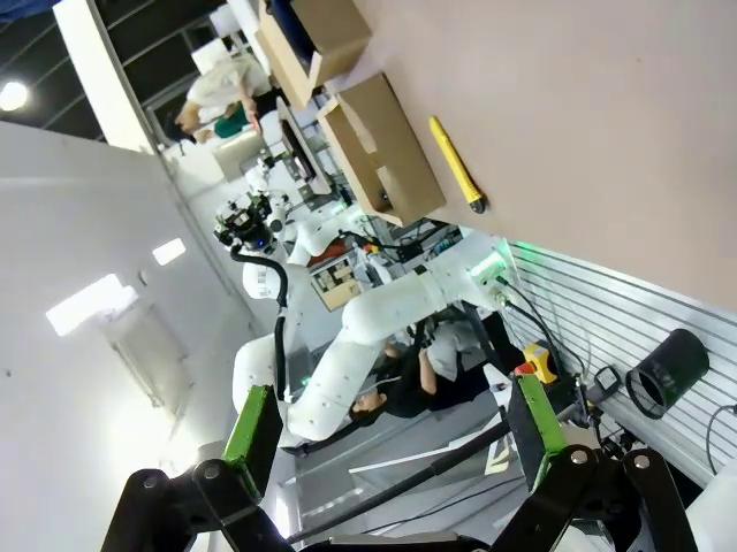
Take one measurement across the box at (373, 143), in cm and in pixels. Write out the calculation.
True size: about 23.4 cm
Edge pixels: (347, 90), (412, 221)
Size in the image = sqrt((412 - 347)^2 + (221 - 90)^2) = 146 px
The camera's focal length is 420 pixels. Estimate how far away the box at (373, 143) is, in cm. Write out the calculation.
Distance = focal length * true size / size in the image = 420 * 23.4 / 146 = 67.3 cm
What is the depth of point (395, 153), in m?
0.637
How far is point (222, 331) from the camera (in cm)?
476.1
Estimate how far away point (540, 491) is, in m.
0.084
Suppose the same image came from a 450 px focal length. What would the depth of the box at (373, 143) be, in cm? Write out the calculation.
Distance = focal length * true size / size in the image = 450 * 23.4 / 146 = 72.1 cm
